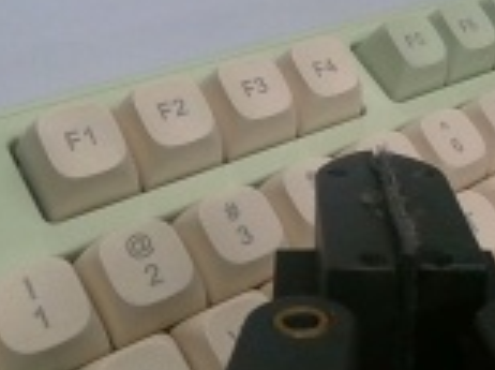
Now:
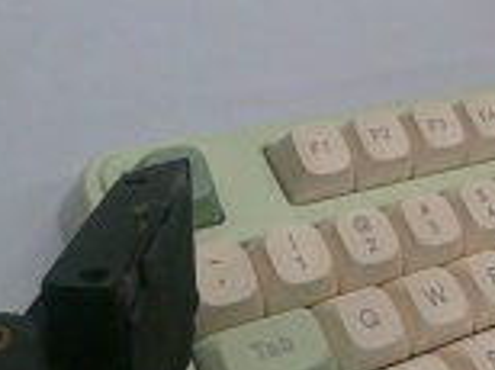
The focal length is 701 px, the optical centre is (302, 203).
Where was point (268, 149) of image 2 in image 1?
[15, 144]
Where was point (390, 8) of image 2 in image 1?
out of view
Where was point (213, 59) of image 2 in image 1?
out of view
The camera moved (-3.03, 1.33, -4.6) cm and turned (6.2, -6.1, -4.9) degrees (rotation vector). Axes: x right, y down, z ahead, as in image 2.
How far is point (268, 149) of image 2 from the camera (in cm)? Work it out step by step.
Same point in image 1: (15, 144)
Lens distortion: small
Without the rotation = (15, 144) rotated by (-6.2, 6.1, 4.9) degrees = (103, 201)
Shift in x = 103 − 268 = -165 px
Pixels from centre = 103 − 302 = -199 px
Depth = (focal length × move right − pixels from centre × move ahead) / shift = (701 × (-3.03) − (-199) × (-4.6)) / (-165) = (-2124.03 − 915.4) / (-165) = -3039.43 / (-165) = 18.4 cm
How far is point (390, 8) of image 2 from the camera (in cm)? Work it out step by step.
Same point in image 1: out of view, so can't triangulate
Depth ≈ 30.5 cm
